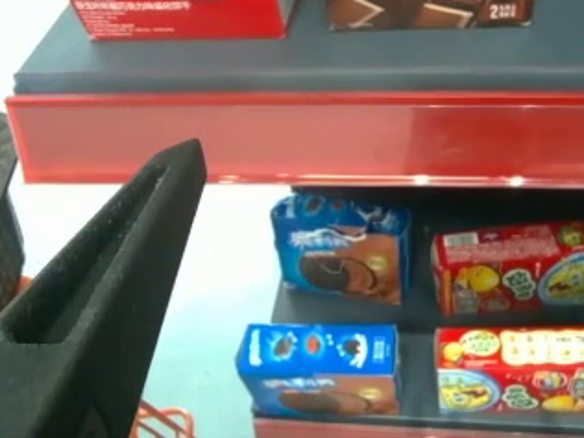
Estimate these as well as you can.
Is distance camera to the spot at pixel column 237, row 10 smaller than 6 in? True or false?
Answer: False.
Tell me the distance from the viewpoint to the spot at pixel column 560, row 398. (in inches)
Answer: Around 19.9 in.
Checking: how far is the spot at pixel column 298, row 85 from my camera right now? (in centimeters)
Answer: Around 25.6 cm.
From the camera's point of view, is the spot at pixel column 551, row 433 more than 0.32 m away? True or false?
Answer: True.
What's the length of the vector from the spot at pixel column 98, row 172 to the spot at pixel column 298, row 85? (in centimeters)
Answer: Around 10.1 cm.
